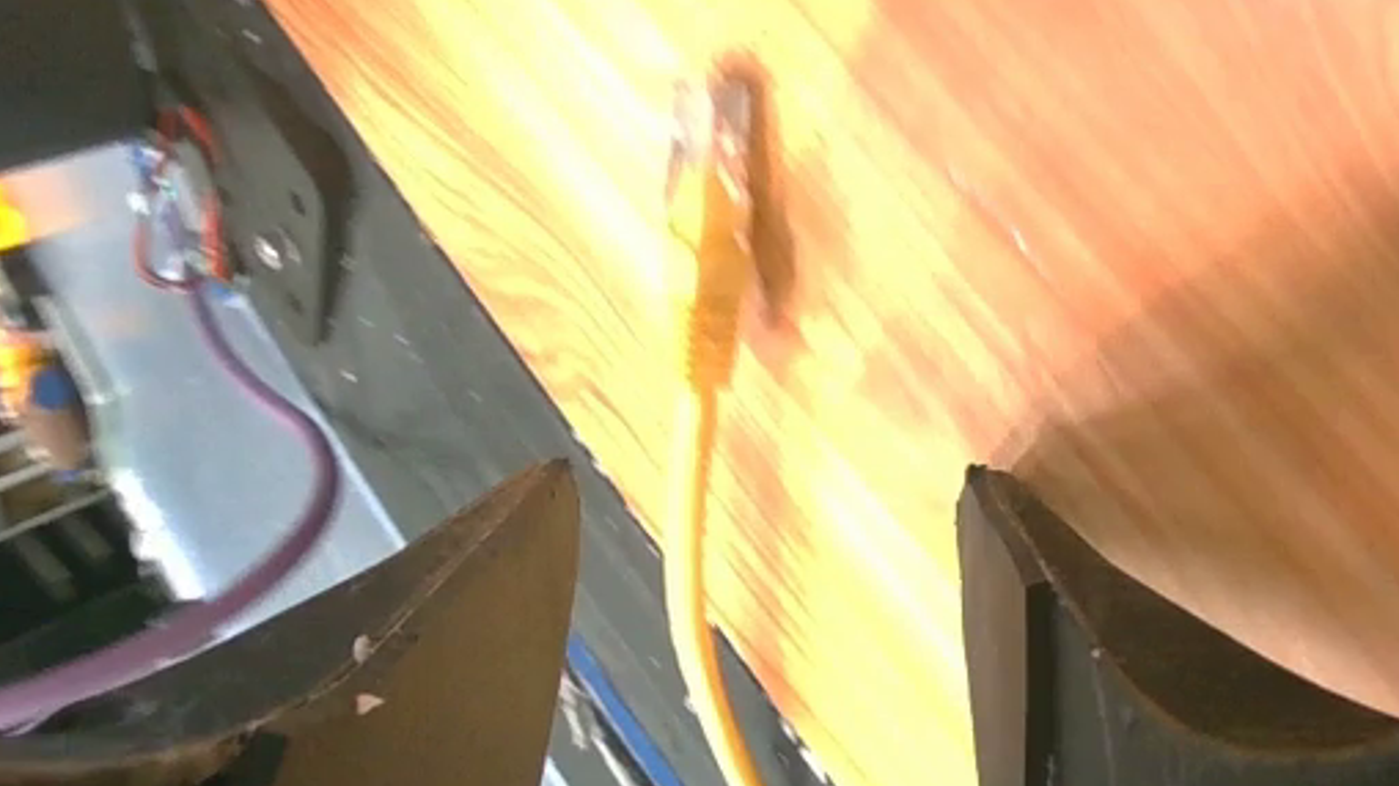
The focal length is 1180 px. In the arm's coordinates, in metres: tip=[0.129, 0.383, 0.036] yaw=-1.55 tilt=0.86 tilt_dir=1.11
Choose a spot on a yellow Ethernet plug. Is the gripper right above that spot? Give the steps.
Yellow Ethernet plug: at (713, 210)
Where the gripper would land: (887, 420)
Gap right in the image ≈ -0.027 m
Gap up in the image ≈ 0.025 m
Image right, in the arm's axes = (cos(yaw), sin(yaw)) = (cos(-1.55), sin(-1.55)) = (0.021, -1.000)
Image up, in the arm's axes = (-sin(yaw), cos(yaw)) = (1.000, 0.021)
Move = gap right · image right + gap up · image up = -0.027 · (0.021, -1.000) + 0.025 · (1.000, 0.021) = (0.024, 0.028) m
New position = tip + move = (0.129, 0.383) + (0.024, 0.028) = (0.153, 0.411) m
Length of the move = √(0.024² + 0.028²) = 0.037 m
Lined up (within 0.02 m)? 0.037 ≥ 0.02, so no
